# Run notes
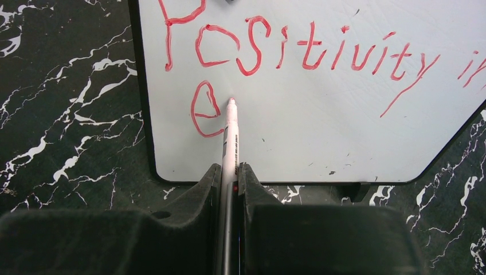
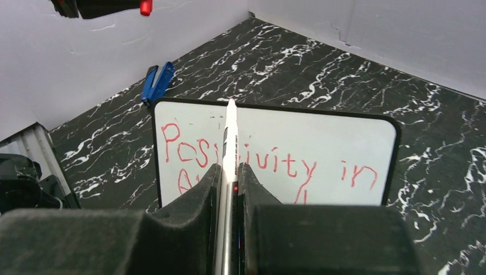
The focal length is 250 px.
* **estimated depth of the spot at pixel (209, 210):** 87 mm.
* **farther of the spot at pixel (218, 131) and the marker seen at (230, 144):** The spot at pixel (218, 131).
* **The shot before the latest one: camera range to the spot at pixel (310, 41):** 170 mm.
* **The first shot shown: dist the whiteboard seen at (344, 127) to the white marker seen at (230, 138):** 119 mm.
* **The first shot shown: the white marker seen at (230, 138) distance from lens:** 156 mm.
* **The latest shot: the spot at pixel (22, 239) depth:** 32 mm.
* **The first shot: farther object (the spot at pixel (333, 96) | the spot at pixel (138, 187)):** The spot at pixel (138, 187).
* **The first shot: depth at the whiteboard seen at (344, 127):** 222 mm.
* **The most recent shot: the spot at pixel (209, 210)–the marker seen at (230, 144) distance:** 70 mm.
